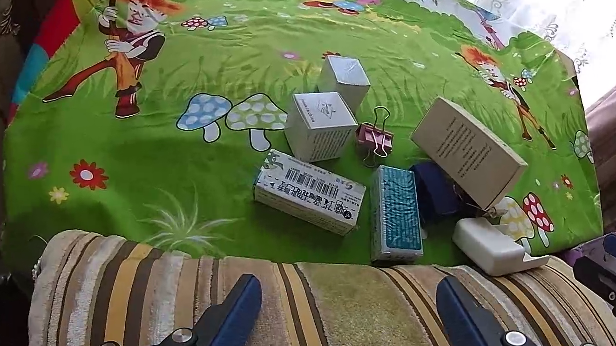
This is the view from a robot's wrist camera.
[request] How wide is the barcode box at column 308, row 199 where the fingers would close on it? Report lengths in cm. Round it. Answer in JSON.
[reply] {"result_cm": 4}
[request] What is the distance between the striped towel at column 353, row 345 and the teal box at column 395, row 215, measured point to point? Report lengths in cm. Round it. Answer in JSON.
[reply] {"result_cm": 10}
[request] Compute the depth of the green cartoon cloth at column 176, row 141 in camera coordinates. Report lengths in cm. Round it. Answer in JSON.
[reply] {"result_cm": 20}
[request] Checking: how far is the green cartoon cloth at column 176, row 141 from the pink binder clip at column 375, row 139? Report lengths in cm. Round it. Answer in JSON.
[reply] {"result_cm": 17}
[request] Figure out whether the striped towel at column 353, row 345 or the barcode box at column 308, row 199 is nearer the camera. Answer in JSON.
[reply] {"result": "striped towel"}
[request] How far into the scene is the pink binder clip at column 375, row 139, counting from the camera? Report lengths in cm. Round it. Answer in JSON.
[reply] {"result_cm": 24}
